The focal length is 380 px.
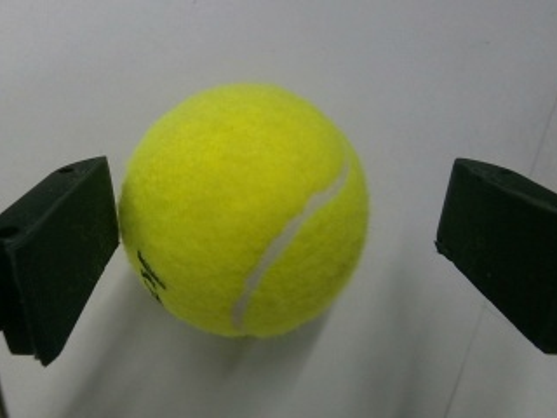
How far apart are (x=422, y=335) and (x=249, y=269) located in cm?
9.0

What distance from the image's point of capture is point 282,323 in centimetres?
8.7

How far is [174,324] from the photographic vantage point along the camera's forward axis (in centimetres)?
12.0

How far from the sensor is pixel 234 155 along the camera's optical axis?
0.248 ft

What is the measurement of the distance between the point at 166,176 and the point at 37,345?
0.04m

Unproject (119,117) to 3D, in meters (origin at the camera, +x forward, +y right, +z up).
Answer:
(0.145, -0.063, 0.036)

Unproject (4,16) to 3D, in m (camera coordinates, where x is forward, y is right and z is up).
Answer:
(0.152, -0.117, 0.082)

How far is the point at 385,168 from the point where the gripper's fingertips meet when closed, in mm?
74

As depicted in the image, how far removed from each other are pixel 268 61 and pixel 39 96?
3.84 inches

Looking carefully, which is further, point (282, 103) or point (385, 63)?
point (385, 63)

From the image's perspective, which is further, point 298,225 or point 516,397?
point 516,397

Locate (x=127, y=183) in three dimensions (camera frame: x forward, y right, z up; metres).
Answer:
(0.076, -0.031, 0.005)

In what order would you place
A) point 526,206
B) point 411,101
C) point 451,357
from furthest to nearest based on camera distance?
point 411,101
point 451,357
point 526,206

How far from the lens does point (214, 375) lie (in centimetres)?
11.7

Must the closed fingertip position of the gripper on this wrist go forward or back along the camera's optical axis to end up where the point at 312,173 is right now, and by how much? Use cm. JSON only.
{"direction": "back", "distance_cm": 2.9}

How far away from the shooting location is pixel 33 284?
6.2cm

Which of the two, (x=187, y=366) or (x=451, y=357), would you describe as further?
(x=451, y=357)

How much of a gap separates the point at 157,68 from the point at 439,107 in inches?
5.15

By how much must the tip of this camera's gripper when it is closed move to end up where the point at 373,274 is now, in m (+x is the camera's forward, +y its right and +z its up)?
(0.035, 0.037, -0.029)

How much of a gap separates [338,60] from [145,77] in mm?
90

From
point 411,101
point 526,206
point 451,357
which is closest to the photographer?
point 526,206

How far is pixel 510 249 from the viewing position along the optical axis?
0.245 feet

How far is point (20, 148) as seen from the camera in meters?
0.13

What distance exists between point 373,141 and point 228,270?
113 mm

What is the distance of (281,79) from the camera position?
0.560 ft

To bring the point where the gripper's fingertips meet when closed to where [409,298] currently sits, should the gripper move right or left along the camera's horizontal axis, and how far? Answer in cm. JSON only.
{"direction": "right", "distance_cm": 5.1}

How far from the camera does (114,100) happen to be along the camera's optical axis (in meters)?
0.15
